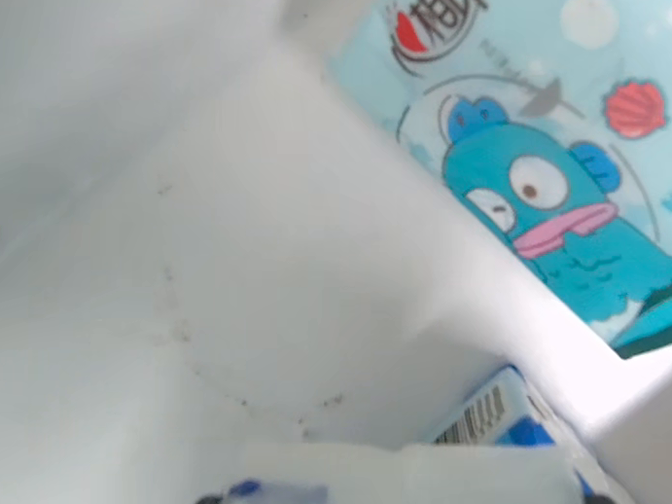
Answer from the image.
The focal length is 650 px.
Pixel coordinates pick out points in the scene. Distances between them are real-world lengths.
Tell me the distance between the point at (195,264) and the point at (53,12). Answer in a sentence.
That's roughly 6.7 cm.
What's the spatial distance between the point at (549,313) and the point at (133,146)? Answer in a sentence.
They're about 8.9 cm apart.
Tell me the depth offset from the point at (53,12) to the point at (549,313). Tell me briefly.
5.5 cm, approximately.
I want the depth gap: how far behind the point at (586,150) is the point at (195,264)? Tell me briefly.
by 5.1 cm
